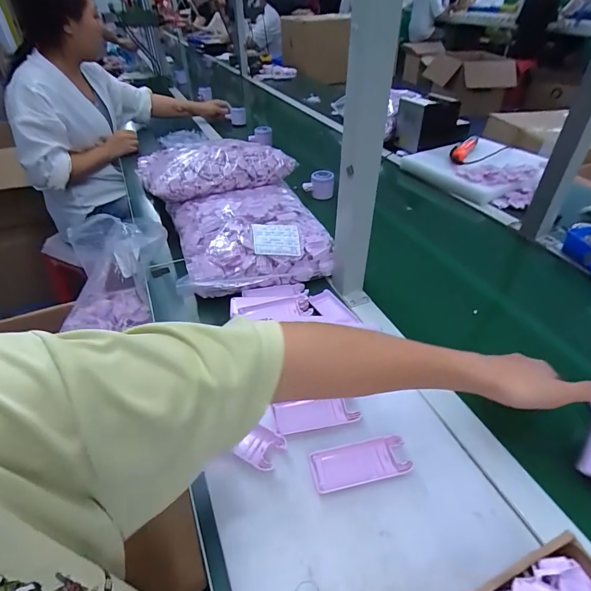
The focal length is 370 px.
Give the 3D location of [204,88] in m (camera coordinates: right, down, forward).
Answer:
(-0.401, -0.912, 1.643)

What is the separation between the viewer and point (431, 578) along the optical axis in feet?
1.098

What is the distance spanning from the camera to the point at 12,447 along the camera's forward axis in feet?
0.603

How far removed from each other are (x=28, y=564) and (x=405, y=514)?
0.316 m

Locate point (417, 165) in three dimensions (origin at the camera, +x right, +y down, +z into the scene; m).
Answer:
(0.332, -0.353, 1.015)

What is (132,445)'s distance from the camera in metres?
0.222

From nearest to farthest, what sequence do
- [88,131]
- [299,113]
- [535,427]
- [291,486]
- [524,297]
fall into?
[291,486] → [535,427] → [524,297] → [88,131] → [299,113]

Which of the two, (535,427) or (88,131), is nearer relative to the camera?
(535,427)

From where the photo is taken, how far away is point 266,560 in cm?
34.4

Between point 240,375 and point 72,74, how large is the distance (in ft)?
3.585

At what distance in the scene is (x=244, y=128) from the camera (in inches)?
53.65

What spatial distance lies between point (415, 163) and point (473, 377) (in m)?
0.822

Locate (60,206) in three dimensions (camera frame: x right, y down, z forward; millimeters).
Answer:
(-671, -254, 1068)

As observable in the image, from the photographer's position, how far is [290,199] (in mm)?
718

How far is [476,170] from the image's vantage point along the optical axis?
0.922m

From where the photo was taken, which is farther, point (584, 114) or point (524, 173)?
point (524, 173)

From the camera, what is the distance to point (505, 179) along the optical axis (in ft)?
2.901

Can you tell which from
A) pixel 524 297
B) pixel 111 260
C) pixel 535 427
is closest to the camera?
pixel 535 427

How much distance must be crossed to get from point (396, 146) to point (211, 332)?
42.18 inches

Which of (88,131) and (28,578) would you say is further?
(88,131)

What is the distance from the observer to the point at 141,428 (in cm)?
22.3

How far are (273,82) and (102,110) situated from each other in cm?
125.7

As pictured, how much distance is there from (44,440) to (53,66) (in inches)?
43.12
